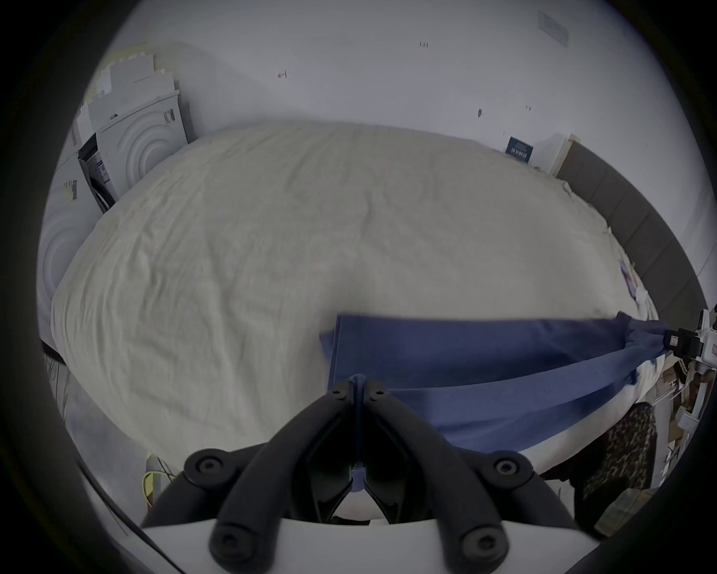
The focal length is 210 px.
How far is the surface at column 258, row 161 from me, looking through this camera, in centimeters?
43.0 cm.
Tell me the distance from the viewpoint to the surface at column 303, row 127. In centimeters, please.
67.4 cm.
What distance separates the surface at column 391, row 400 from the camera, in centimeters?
8.3 cm.
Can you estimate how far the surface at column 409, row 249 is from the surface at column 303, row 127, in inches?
30.3 in.
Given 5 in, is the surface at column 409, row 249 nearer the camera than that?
Nope.
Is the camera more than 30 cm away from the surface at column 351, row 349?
Nope.
